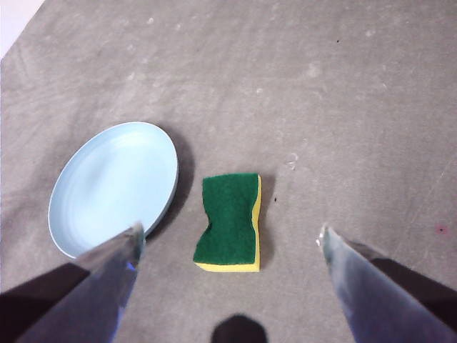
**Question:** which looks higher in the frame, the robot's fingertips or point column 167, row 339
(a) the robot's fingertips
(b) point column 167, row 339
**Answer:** a

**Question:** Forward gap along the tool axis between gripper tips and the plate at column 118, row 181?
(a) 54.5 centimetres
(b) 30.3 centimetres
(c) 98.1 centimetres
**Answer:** b

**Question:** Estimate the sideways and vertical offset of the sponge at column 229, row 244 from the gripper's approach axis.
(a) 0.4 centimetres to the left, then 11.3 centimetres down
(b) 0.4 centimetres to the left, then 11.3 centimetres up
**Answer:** a

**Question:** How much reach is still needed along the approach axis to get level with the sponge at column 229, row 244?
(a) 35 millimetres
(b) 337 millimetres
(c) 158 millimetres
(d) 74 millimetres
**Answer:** c

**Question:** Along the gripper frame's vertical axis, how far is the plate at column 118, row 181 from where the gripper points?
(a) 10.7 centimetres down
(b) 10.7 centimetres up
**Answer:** a

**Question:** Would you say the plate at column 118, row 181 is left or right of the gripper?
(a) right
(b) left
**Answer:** b

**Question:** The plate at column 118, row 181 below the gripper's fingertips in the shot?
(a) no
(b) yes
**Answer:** a

